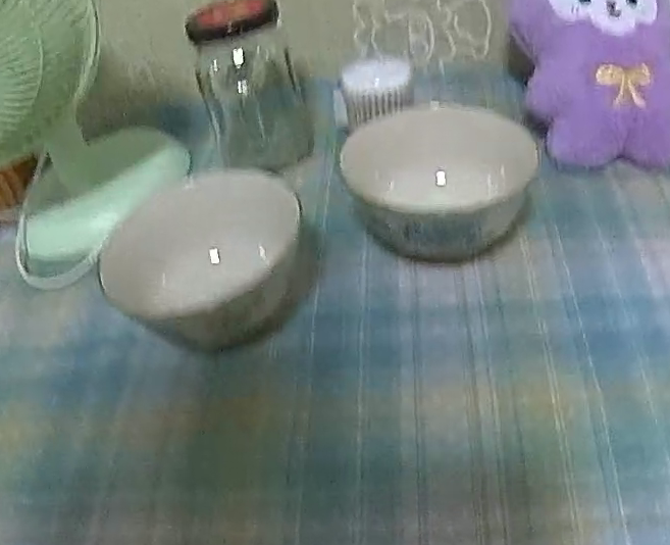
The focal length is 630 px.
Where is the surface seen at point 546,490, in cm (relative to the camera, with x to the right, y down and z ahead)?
(10.4, 10.4, 28.2)

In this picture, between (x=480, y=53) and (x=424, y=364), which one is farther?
(x=480, y=53)

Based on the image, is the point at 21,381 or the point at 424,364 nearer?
the point at 424,364

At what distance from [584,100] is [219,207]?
0.899 ft

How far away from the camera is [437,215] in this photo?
34.4 cm

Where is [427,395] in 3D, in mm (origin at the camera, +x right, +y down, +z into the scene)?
(51, 67, 336)

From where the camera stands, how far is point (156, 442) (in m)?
0.345

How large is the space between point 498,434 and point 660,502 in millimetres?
92

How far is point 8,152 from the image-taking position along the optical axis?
41.2 centimetres

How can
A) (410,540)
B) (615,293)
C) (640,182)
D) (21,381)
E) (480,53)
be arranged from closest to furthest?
1. (410,540)
2. (615,293)
3. (21,381)
4. (640,182)
5. (480,53)

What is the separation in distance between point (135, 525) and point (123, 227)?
0.183 metres

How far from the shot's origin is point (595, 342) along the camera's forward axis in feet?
1.125

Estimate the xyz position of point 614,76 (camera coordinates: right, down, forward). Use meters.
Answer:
(0.202, -0.159, 0.426)

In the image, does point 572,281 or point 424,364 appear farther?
point 572,281

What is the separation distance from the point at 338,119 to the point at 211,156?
0.384 ft

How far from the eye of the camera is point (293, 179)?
51.1cm

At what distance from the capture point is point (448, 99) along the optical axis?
0.559 metres

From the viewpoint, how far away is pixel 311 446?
325 millimetres

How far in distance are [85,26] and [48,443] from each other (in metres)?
0.269

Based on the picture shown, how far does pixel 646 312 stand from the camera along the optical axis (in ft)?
1.158

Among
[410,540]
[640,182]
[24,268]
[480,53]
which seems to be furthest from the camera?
[480,53]

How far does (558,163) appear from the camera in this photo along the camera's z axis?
0.469 metres

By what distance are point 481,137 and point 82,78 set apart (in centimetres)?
27.3
